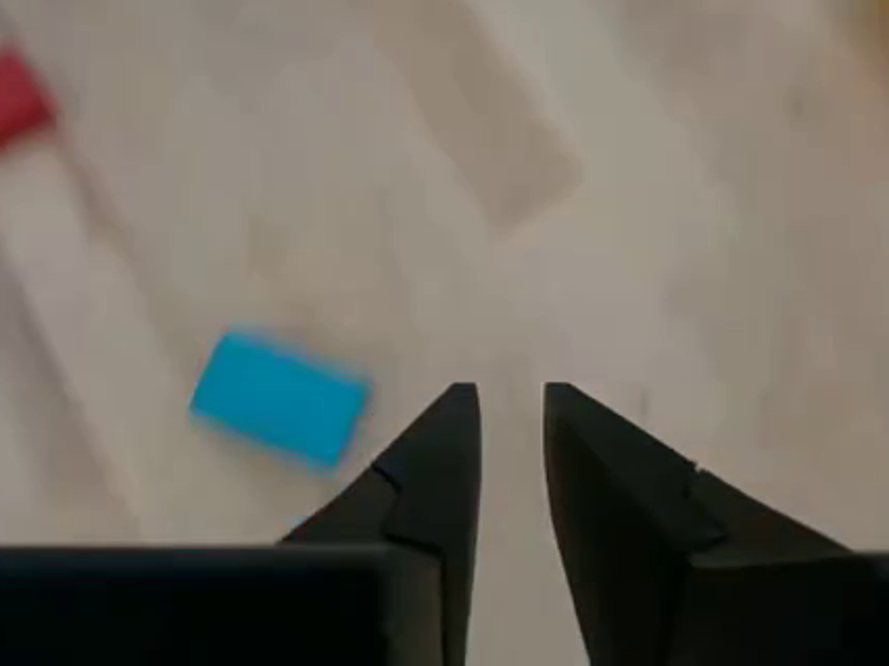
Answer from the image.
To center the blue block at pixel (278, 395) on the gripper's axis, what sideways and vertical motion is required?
Left: 7.6 centimeters and down: 7.4 centimeters.

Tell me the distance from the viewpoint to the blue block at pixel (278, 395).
26.3 centimeters.

